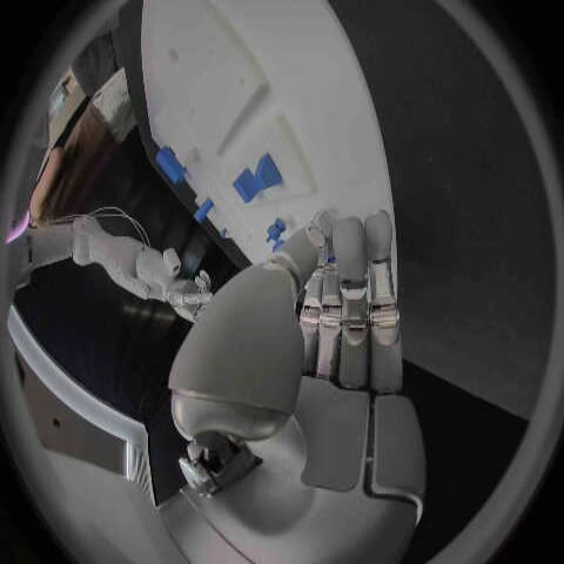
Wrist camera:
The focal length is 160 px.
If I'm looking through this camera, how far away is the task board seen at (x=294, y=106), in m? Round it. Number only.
0.07
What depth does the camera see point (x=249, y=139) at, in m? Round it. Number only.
0.10
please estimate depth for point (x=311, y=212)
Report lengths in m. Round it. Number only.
0.13
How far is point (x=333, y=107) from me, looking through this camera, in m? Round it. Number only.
0.06
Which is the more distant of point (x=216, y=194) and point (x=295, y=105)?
point (x=216, y=194)
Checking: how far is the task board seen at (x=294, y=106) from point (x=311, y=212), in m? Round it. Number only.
0.07
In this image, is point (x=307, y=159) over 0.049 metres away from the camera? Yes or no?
yes
